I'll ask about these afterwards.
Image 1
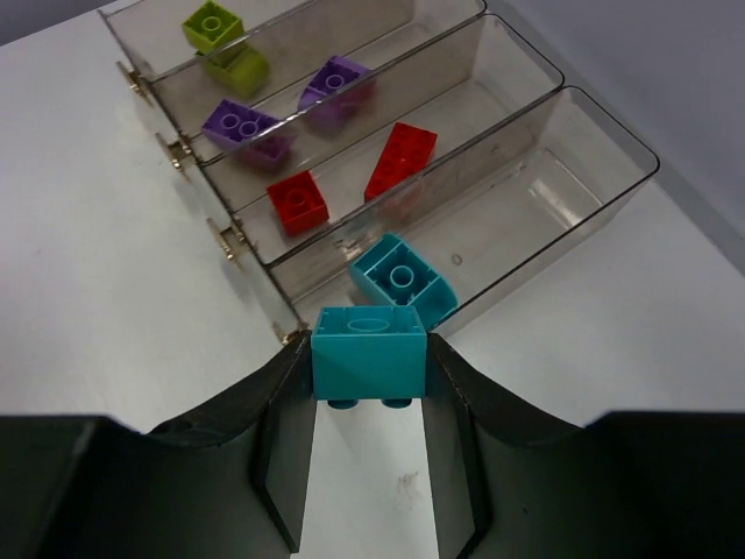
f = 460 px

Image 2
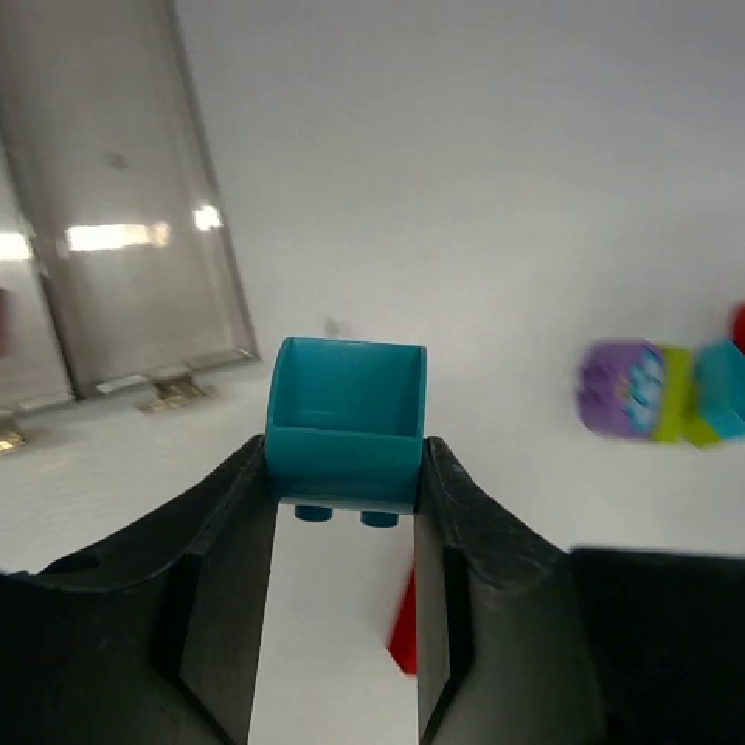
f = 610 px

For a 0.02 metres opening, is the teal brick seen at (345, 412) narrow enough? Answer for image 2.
No.
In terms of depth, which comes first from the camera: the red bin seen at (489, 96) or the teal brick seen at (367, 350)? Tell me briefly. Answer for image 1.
the teal brick
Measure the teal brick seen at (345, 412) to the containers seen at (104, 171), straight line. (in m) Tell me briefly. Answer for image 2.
Around 0.232 metres, point to point.
